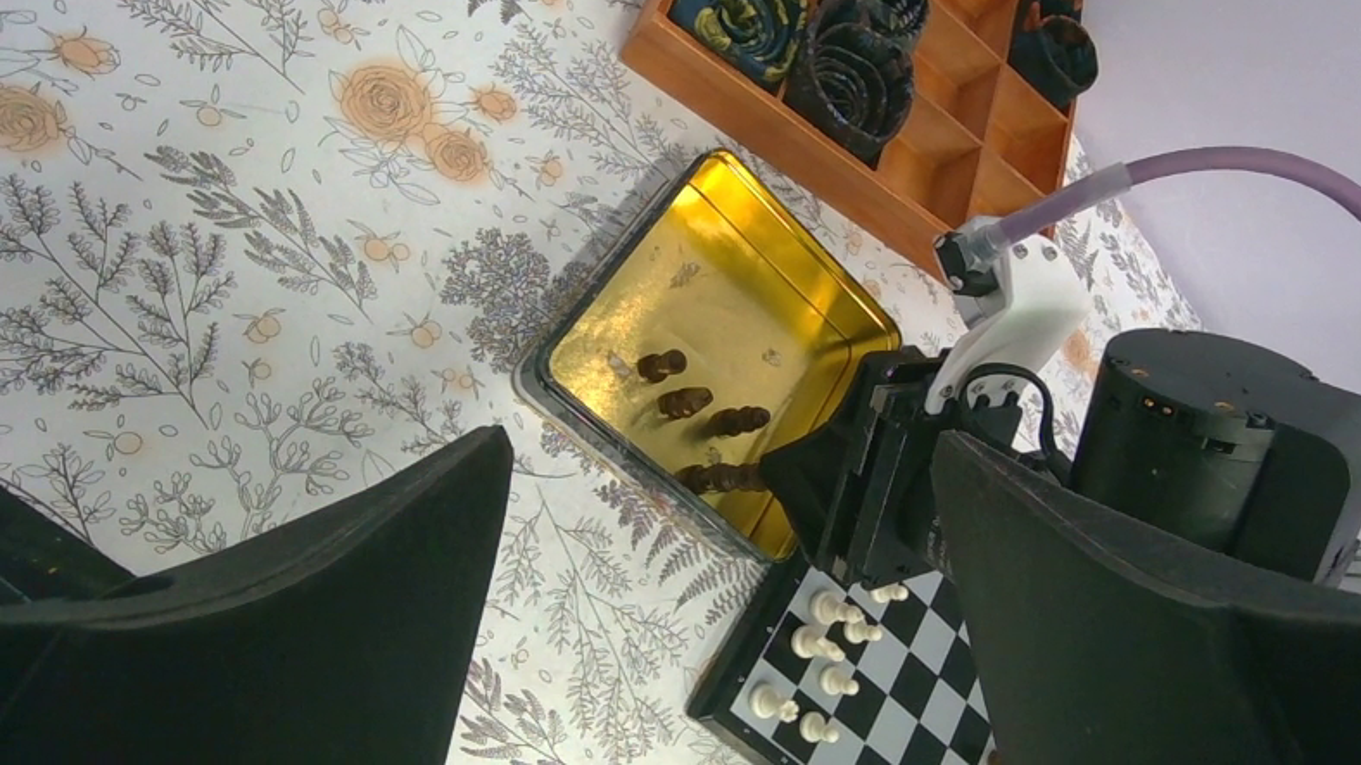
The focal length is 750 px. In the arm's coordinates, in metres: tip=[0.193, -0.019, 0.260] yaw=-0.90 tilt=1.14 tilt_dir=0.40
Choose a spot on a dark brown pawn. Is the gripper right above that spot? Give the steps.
Dark brown pawn: pixel (658, 366)
Where the gripper would land: (466, 484)
Error right in the image ≈ 0.092 m
Error up in the image ≈ 0.065 m
Image right, in the arm's axes = (cos(yaw), sin(yaw)) = (cos(-0.90), sin(-0.90)) = (0.622, -0.783)
Image up, in the arm's axes = (-sin(yaw), cos(yaw)) = (0.783, 0.622)
Move = error right × image right + error up × image up = 0.092 × (0.622, -0.783) + 0.065 × (0.783, 0.622) = (0.108, -0.032) m
New position = tip + move = (0.193, -0.019) + (0.108, -0.032) = (0.301, -0.051) m
Distance to move = √(0.108² + (-0.032)²) = 0.113 m
Lined up (within 0.02 m)? 0.113 ≥ 0.02, so no
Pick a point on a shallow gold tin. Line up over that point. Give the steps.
Shallow gold tin: pixel (724, 289)
Where the gripper would land: (466, 484)
Error right in the image ≈ 0.144 m
Error up in the image ≈ 0.122 m
Image right, in the arm's axes = (cos(yaw), sin(yaw)) = (cos(-0.90), sin(-0.90)) = (0.622, -0.783)
Image up, in the arm's axes = (-sin(yaw), cos(yaw)) = (0.783, 0.622)
Move = error right × image right + error up × image up = 0.144 × (0.622, -0.783) + 0.122 × (0.783, 0.622) = (0.185, -0.037) m
New position = tip + move = (0.193, -0.019) + (0.185, -0.037) = (0.378, -0.056) m
Distance to move = √(0.185² + (-0.037)²) = 0.189 m
Already lined up (within 0.02 m)? 0.189 ≥ 0.02, so no
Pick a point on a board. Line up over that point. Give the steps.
Board: pixel (912, 720)
Where the gripper would land: (466, 484)
Error right in the image ≈ 0.280 m
Error up in the image ≈ -0.144 m
Image right, in the arm's axes = (cos(yaw), sin(yaw)) = (cos(-0.90), sin(-0.90)) = (0.622, -0.783)
Image up, in the arm's axes = (-sin(yaw), cos(yaw)) = (0.783, 0.622)
Move = error right × image right + error up × image up = 0.280 × (0.622, -0.783) + (-0.144) × (0.783, 0.622) = (0.061, -0.309) m
New position = tip + move = (0.193, -0.019) + (0.061, -0.309) = (0.254, -0.328) m
Distance to move = √(0.061² + (-0.309)²) = 0.315 m
Already lined up (within 0.02 m)? 0.315 ≥ 0.02, so no
